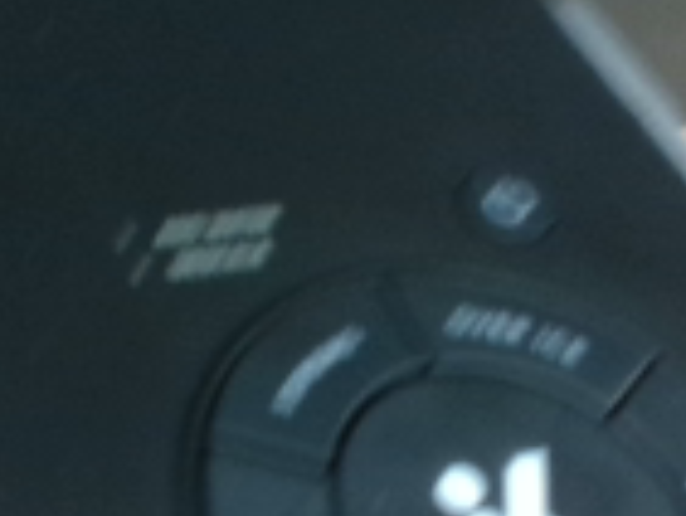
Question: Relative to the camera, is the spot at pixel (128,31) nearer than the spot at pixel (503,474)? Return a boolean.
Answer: False

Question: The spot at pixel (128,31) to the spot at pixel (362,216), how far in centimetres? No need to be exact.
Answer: 4 cm.

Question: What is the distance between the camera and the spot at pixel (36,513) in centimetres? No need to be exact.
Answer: 14 cm.

